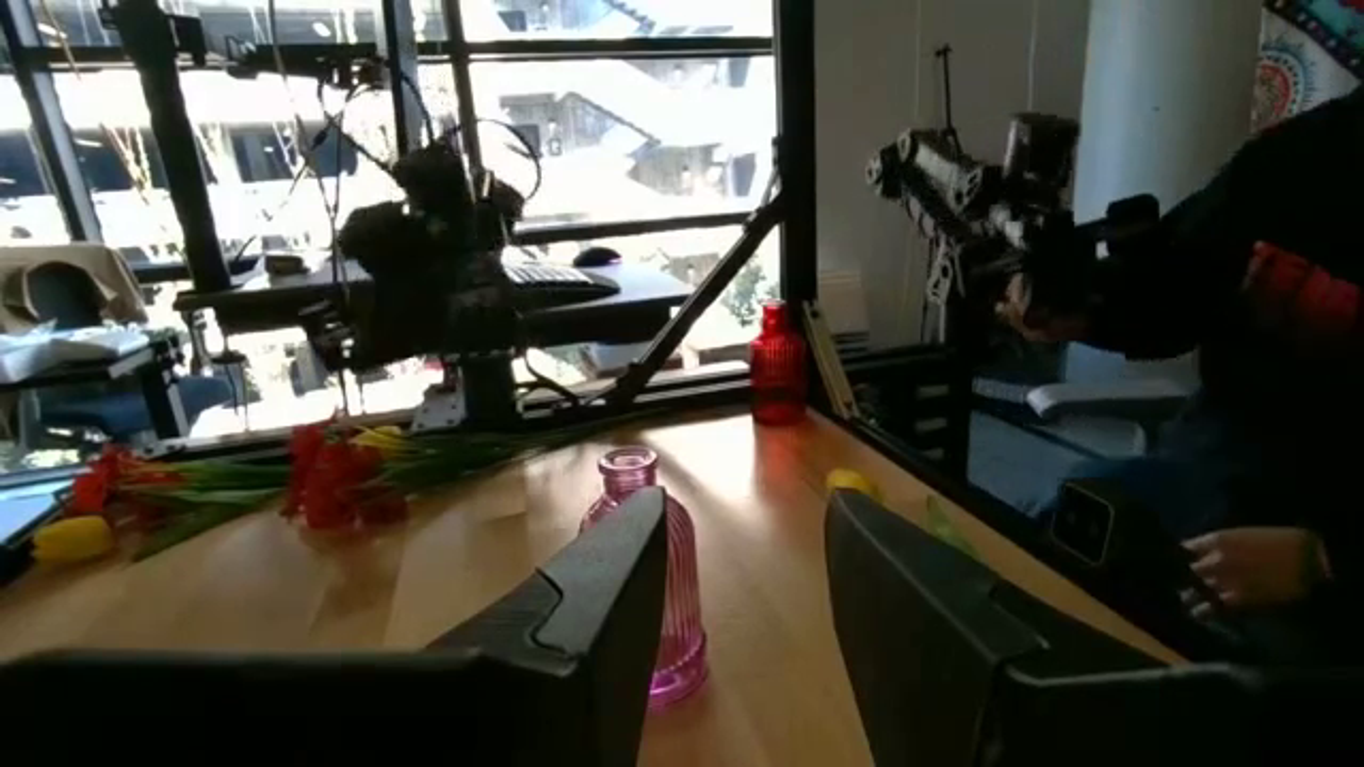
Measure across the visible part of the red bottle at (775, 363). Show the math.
Physical span ≈ 5.9 cm
Edges: (751, 363), (804, 363)
Span in the image = 804 - 751 = 53 px
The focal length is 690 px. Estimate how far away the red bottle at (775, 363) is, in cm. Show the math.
Distance = focal length · physical span / span in the image = 690 · 5.9 / 53 = 76.8 cm
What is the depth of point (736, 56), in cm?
338.5
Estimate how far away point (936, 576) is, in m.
0.073
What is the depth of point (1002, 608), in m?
0.066
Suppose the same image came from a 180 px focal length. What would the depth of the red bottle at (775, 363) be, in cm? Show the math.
Distance = focal length · physical span / span in the image = 180 · 5.9 / 53 = 20.0 cm
